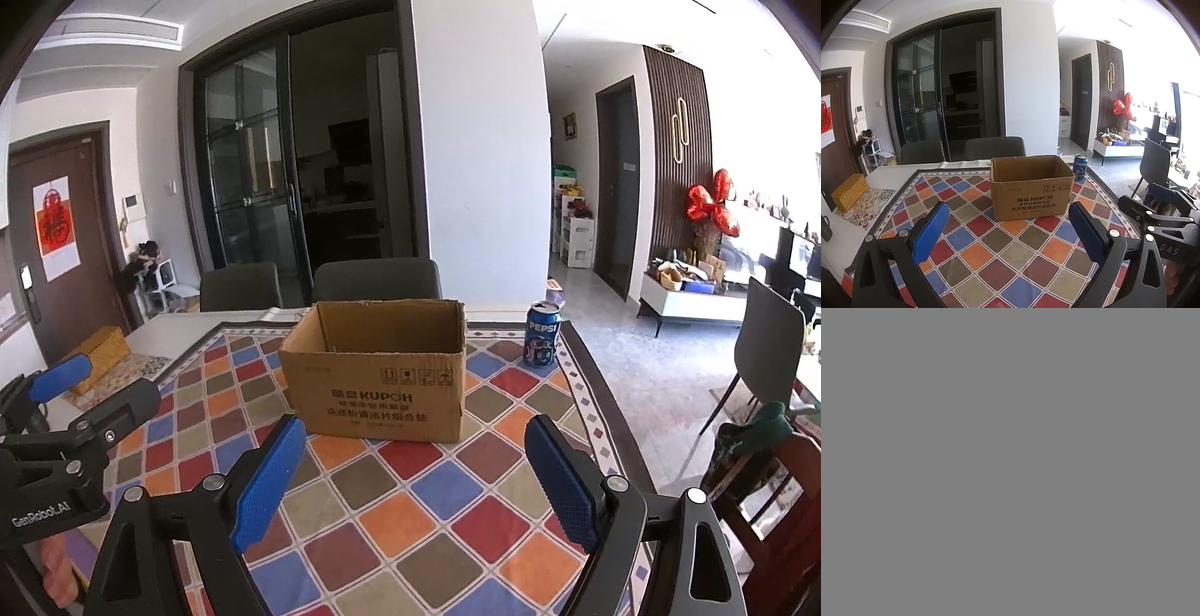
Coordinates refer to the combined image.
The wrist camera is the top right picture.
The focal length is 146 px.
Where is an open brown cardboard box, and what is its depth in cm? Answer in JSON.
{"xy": [1030, 190], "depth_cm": 37.6}
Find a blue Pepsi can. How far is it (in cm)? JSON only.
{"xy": [1079, 166], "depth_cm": 57.8}
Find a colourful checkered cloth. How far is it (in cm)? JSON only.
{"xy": [987, 248], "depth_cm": 33.5}
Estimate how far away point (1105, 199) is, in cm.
47.0
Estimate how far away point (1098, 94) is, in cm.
205.4
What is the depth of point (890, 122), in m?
1.400
